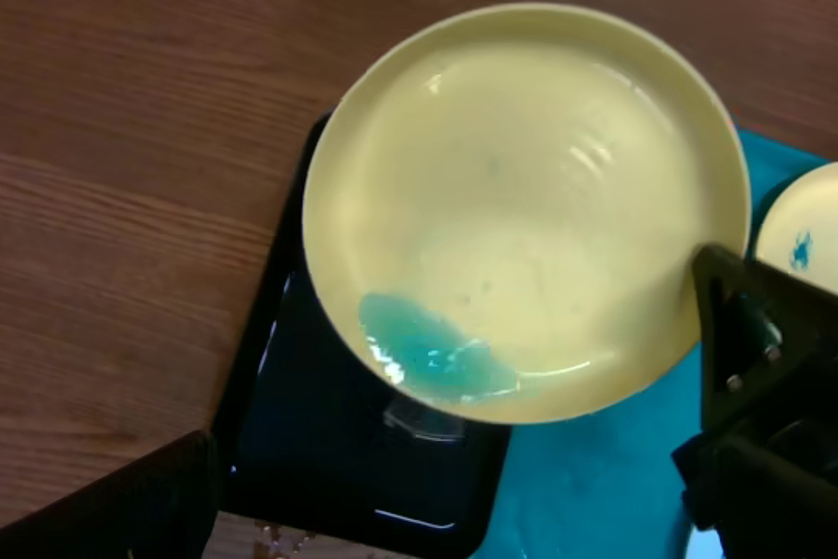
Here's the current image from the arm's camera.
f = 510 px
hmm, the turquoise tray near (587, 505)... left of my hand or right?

Right, as far as I can tell.

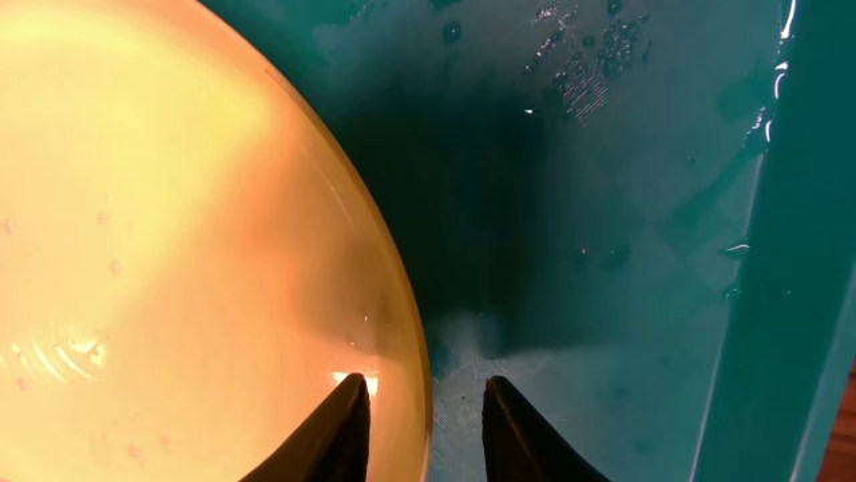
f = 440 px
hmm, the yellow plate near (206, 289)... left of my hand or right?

Left, as far as I can tell.

